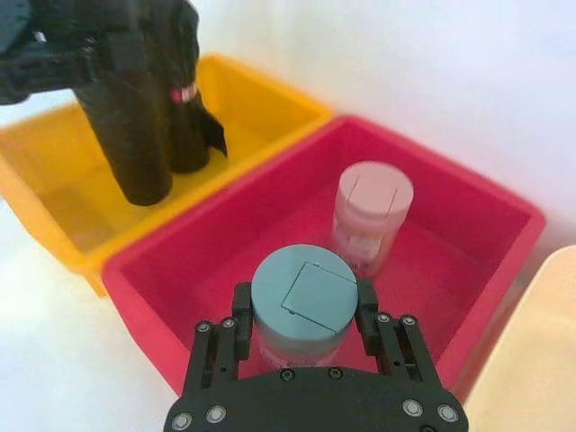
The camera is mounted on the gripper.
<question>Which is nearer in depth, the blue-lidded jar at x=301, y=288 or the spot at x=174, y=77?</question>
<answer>blue-lidded jar at x=301, y=288</answer>
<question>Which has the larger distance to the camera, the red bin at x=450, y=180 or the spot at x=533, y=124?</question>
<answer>red bin at x=450, y=180</answer>
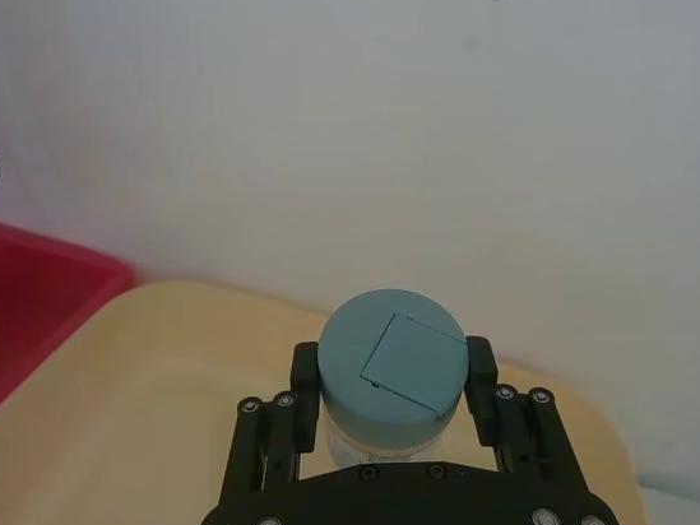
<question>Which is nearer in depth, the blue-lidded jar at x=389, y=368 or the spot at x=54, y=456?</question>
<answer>blue-lidded jar at x=389, y=368</answer>
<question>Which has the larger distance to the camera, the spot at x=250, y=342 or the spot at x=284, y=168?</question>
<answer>spot at x=250, y=342</answer>
